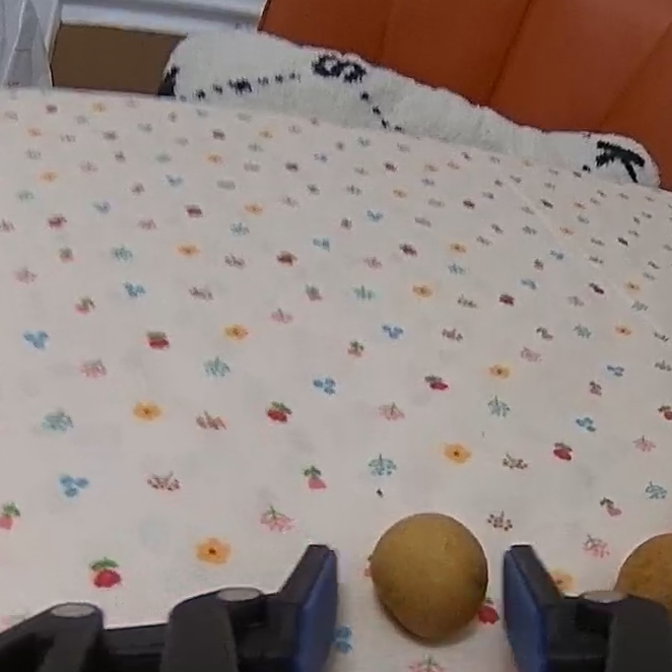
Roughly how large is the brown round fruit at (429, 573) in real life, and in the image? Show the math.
True size ≈ 2.7 cm
Edge pixels: (386, 530), (473, 617)
Apparent size = √((473 − 386)² + (617 − 530)²) = 123 px
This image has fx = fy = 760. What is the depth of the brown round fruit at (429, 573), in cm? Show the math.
Distance from the camera = focal length × true size / apparent size = 760 × 2.7 / 123 = 16.7 cm
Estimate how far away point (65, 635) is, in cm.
8.8
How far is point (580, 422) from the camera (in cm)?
25.4
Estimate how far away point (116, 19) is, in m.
1.32
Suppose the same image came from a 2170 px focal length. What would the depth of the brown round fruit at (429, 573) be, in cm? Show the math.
Distance from the camera = focal length × true size / apparent size = 2170 × 2.7 / 123 = 47.6 cm
